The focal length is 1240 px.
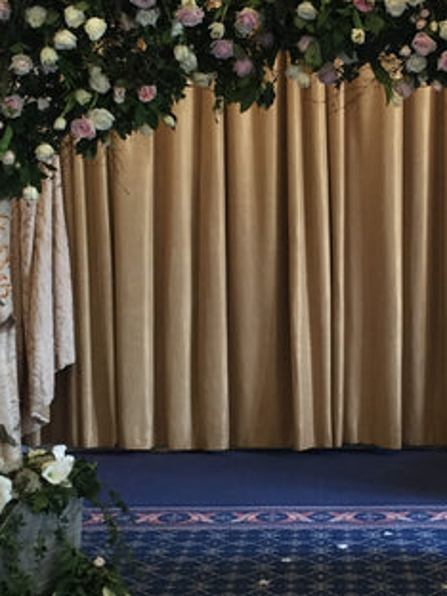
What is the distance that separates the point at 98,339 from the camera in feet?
24.9

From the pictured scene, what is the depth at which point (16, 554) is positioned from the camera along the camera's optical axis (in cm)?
461

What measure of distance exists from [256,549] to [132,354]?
2.29 metres

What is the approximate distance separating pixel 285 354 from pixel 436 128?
166 cm

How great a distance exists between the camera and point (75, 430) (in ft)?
25.0

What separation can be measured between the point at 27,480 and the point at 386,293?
3.27m

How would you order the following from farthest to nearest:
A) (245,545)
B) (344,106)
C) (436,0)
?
1. (344,106)
2. (245,545)
3. (436,0)

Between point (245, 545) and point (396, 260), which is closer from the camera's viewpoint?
point (245, 545)

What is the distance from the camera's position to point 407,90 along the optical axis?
463 centimetres

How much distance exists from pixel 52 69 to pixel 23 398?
11.0 feet

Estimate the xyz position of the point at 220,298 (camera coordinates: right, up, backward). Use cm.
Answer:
(-2, 0, -746)

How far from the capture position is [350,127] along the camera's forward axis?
7501 mm

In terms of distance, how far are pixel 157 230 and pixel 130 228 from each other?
0.67 feet

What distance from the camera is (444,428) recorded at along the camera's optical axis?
751 centimetres

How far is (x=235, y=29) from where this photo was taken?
14.6 feet

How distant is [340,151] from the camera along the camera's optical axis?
7416 mm

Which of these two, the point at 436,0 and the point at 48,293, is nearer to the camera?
the point at 436,0

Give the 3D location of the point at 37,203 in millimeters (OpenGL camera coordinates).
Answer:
(-1069, 546, -7184)

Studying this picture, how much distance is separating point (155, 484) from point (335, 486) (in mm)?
973

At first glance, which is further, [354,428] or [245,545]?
[354,428]

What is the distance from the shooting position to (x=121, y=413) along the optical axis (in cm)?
757

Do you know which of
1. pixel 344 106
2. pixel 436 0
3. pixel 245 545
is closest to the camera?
pixel 436 0

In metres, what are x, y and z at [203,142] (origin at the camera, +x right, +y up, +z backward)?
(-0.12, 0.95, -7.50)
